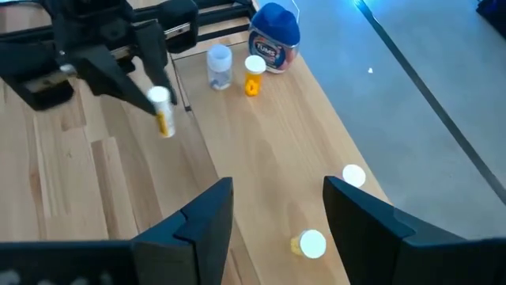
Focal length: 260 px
right or left: to end up in the horizontal centre of the frame, which way does the white bottle near [159, 94] move?
Options: left | right
right

If you had to move the pale translucent cap near [313, 241] by hand to line it up with the gripper, which sideways direction in the image would you move it?
Options: left | right
left

In the wrist camera's frame, what's the left/right, up/down and forward/back translation from the white bottle near [159, 94] to the blue-topped bottle near [274, 32]?
Options: 11.2 centimetres right / 10.0 centimetres up / 10.0 centimetres forward | 11.2 centimetres right / 10.0 centimetres down / 10.0 centimetres forward | 11.2 centimetres left / 10.0 centimetres down / 10.0 centimetres forward | 11.2 centimetres left / 10.0 centimetres up / 10.0 centimetres forward
11.2 centimetres right / 10.0 centimetres up / 10.0 centimetres forward

Moving the gripper 7 centimetres ahead, are its fingertips carried past the pale translucent cap near [313, 241]?
Options: No | Yes
No

From the pale translucent cap near [313, 241], which vertical direction in the image leads to the blue-topped bottle near [274, 32]? Say up or down.
Options: down | up
up

